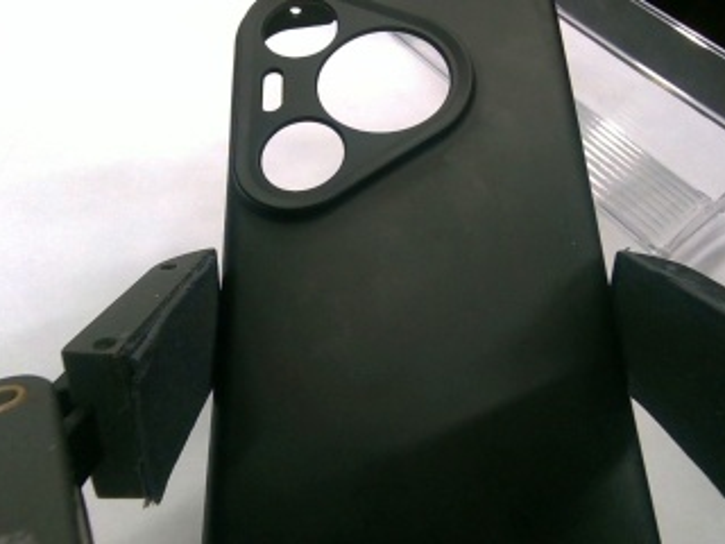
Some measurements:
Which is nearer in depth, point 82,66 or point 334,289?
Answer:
point 334,289
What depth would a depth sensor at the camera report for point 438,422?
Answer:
0.084 meters
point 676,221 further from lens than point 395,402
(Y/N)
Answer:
Y
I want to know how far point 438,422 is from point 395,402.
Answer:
0.008 meters
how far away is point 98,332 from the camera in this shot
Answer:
0.068 meters
